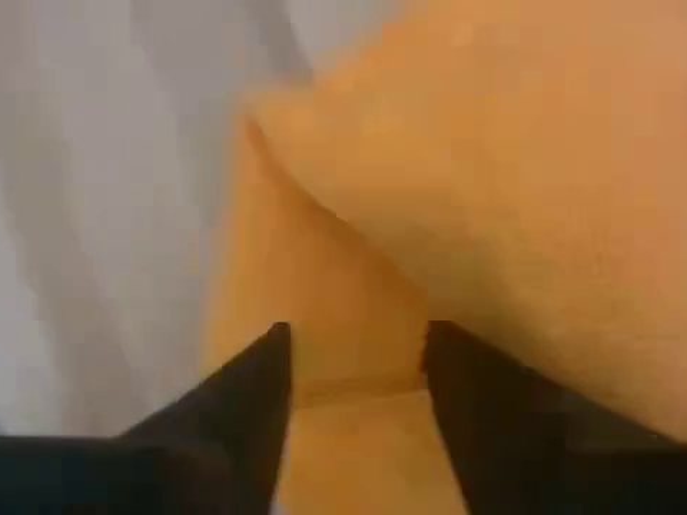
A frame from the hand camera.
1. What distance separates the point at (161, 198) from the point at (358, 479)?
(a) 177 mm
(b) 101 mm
b
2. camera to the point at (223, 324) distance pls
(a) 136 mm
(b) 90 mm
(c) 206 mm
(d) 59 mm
a
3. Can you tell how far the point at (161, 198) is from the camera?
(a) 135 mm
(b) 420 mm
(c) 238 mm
a
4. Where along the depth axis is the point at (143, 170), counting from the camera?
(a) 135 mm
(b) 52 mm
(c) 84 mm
a
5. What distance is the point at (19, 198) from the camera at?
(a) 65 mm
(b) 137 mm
b
